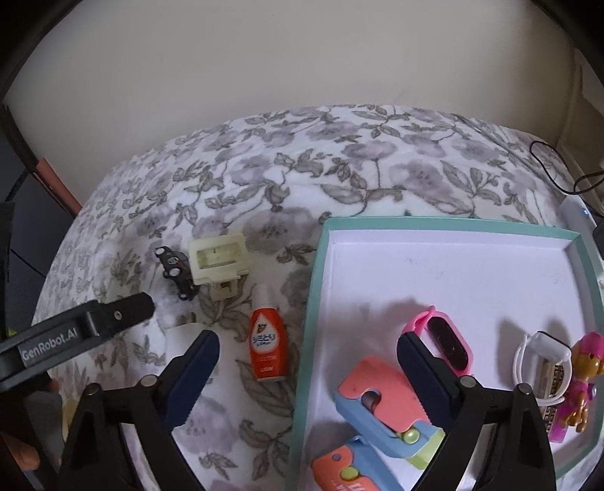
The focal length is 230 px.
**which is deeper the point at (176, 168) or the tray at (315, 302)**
point at (176, 168)

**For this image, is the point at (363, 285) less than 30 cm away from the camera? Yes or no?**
Yes.

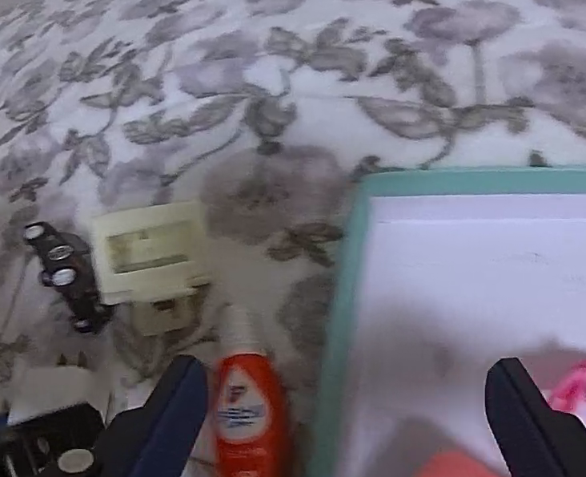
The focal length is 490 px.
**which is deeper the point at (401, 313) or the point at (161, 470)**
point at (401, 313)

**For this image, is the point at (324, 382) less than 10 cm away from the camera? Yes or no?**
No.

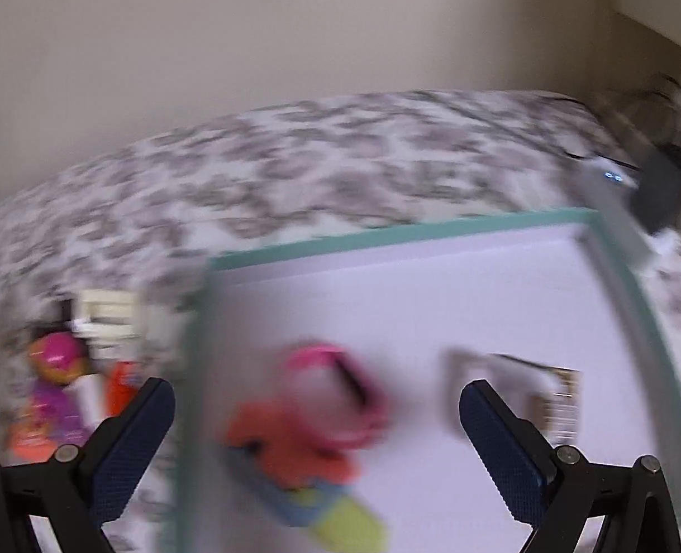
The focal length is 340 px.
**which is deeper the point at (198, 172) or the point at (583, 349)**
point at (198, 172)

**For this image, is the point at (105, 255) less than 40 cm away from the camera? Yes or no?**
Yes.

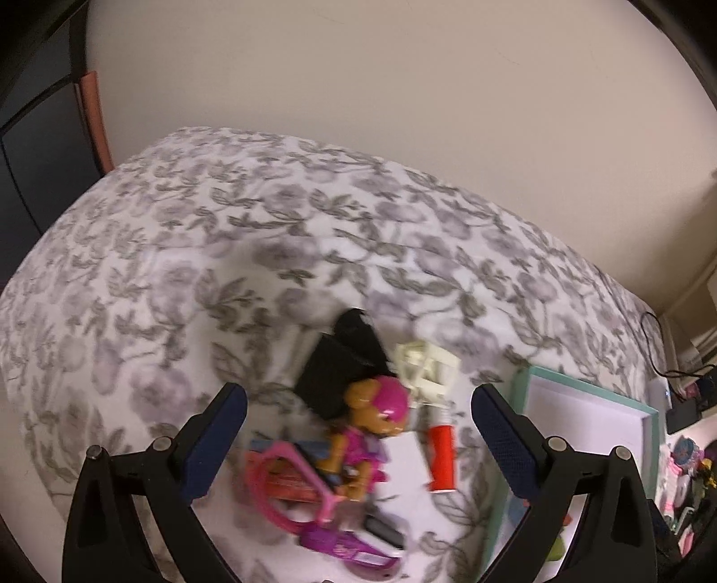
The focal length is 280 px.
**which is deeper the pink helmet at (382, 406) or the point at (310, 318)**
point at (310, 318)

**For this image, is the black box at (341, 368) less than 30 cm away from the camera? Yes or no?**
Yes.

